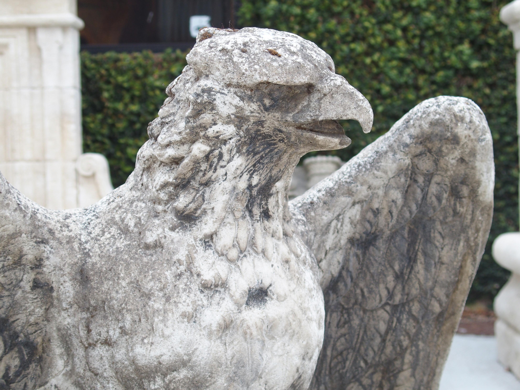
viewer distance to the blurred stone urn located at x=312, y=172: 10.5 ft
